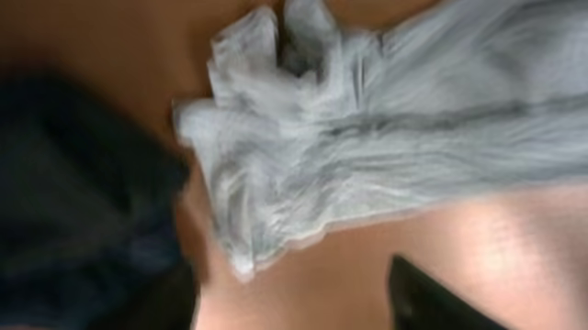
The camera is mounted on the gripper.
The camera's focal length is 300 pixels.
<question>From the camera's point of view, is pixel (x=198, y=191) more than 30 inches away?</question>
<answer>No</answer>
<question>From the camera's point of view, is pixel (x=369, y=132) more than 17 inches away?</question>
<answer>No</answer>
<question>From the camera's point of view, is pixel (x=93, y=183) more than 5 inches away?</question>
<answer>Yes</answer>
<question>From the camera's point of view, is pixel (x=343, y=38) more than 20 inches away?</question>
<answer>No</answer>
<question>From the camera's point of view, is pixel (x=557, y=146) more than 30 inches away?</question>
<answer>No</answer>
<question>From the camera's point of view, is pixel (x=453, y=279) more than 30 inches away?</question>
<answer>No</answer>
